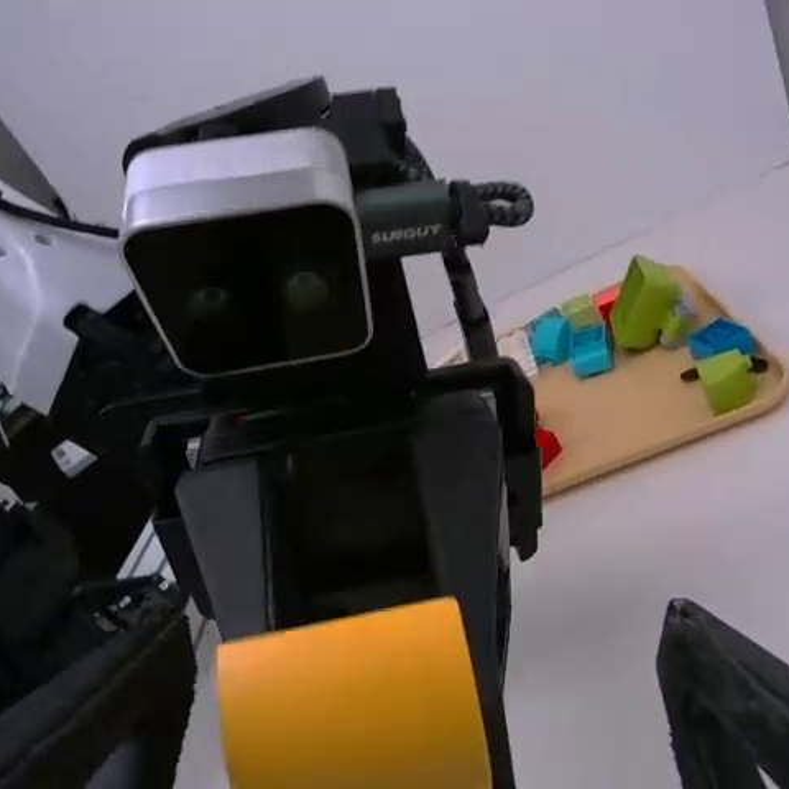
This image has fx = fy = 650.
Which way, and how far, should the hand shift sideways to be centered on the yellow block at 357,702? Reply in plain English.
Close to 0.008 m left.
